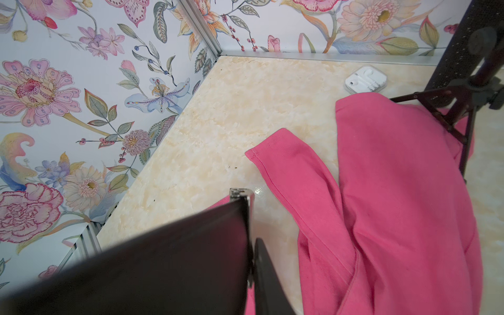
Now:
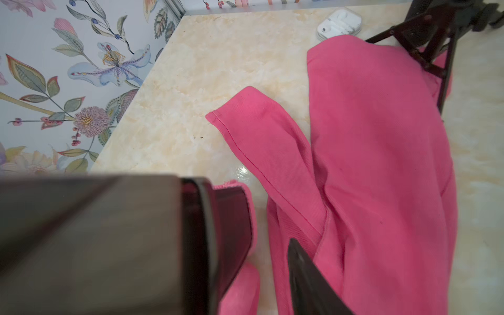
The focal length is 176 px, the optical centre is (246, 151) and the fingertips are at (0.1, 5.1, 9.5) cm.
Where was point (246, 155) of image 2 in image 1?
[280, 191]
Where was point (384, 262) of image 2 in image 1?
[412, 307]
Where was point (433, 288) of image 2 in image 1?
out of view
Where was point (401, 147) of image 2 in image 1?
[425, 201]
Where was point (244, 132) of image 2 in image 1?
[278, 170]
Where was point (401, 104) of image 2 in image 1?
[424, 162]
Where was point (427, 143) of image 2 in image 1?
[450, 202]
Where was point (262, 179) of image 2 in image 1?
[295, 216]
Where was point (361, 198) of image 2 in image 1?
[388, 244]
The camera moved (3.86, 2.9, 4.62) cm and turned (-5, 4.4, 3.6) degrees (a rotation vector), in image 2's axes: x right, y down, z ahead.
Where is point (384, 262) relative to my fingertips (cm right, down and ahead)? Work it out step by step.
In image 1: (412, 307)
Lens distortion: small
With the camera's turn undone = (412, 307) rotated by (5, -4.4, -3.6) degrees = (387, 264)
Shift in x = 387 - 384 = 3 px, too small to triangulate
Depth by eye: about 17.4 cm
Right of the camera: about 13.7 cm
Down from the camera: about 10.3 cm
From the fingertips = (right, down, depth) - fingertips = (13.7, 10.3, 17.4) - (0.1, 5.1, 9.5) = (13.6, 5.2, 7.9) cm
Between the fingers? no
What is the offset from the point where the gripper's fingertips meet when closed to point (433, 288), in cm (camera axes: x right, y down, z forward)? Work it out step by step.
In image 1: out of view, so can't triangulate
Depth by eye: about 15.7 cm
Right of the camera: about 16.7 cm
Down from the camera: about 11.4 cm
From the fingertips = (right, down, depth) - fingertips = (16.7, 11.4, 15.7) - (0.1, 5.1, 9.5) = (16.6, 6.3, 6.2) cm
Between the fingers? no
